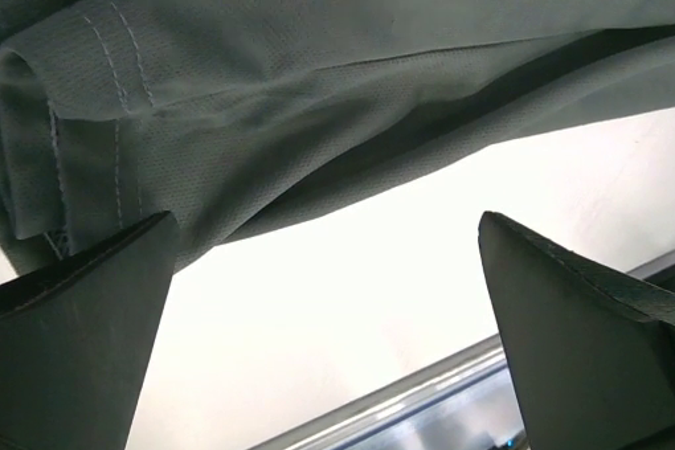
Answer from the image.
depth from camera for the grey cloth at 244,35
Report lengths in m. 0.125
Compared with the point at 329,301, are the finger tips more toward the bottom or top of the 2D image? top
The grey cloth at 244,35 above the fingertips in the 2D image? yes
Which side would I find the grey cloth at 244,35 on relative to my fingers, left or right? left
